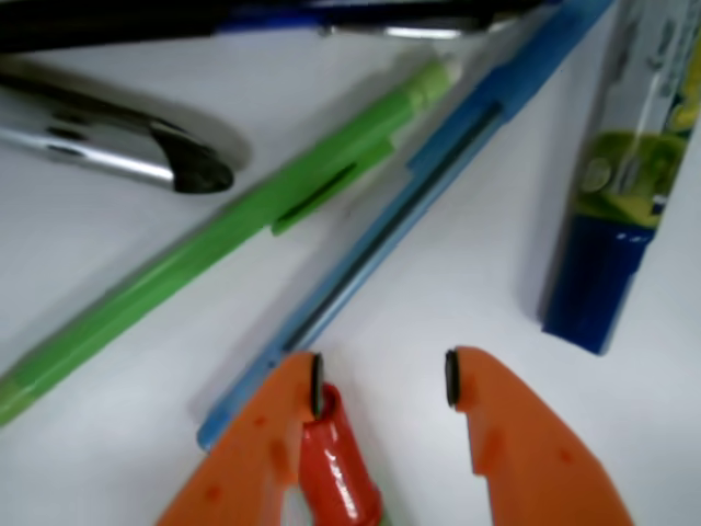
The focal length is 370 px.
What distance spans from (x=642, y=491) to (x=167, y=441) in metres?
0.17

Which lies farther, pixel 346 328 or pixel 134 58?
pixel 346 328

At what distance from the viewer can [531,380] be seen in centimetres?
11.5

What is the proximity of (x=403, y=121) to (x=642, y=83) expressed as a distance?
5.6cm

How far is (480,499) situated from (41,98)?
0.503 ft

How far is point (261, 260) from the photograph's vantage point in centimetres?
8.9

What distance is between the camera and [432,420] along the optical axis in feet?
0.36

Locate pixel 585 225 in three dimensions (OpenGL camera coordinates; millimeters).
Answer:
(56, 11, -95)

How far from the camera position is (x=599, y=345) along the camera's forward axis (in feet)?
0.32

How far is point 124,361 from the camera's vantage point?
0.288 ft

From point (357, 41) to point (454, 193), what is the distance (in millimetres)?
42

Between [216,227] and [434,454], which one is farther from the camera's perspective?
[434,454]

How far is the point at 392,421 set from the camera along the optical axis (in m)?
0.11

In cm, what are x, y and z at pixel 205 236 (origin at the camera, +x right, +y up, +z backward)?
(-3.4, 0.7, -8.0)

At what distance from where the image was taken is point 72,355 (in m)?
0.08

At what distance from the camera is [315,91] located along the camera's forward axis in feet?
0.27

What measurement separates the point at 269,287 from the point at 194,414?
38 millimetres

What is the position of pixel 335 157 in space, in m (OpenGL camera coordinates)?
(-0.006, 0.025, -0.082)

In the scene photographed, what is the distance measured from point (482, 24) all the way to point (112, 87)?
80mm

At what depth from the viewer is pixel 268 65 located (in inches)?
3.17

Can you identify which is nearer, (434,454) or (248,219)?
(248,219)
